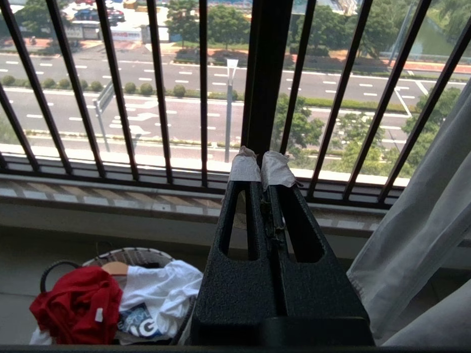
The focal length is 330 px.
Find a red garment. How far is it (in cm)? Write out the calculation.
Location: (86, 290)
Edge pixels: (30, 305), (118, 305)
Size in pixels = 118 - 30 = 88 px
True size ≈ 22.7 cm
Distance = focal length · true size / size in pixels = 330 · 22.7 / 88 = 85.1 cm
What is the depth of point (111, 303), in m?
0.810
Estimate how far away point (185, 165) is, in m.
1.197
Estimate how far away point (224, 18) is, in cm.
82.7
